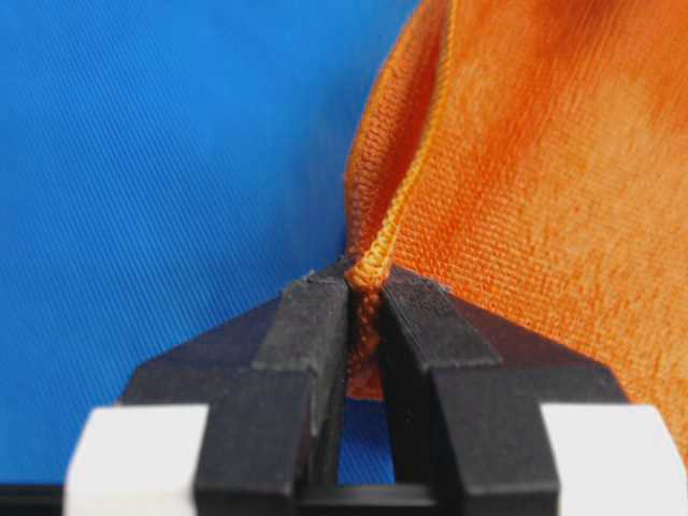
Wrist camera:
<question>Find the depth of the spot at pixel x=546, y=199. (in millimeters)</question>
<answer>173 mm</answer>
<question>What distance separates the spot at pixel x=289, y=127 from the camera? (in millimeters)</question>
<answer>187 mm</answer>
<question>Where along the depth axis is the spot at pixel x=541, y=243, counting from the camera? (in millimeters)</question>
<answer>171 mm</answer>
